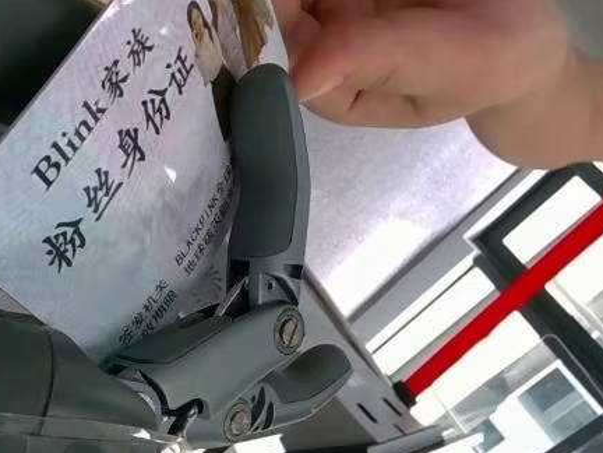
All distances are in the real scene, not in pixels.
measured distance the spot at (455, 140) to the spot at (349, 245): 66cm.
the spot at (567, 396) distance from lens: 329cm.
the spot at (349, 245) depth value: 284cm.
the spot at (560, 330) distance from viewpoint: 323cm.
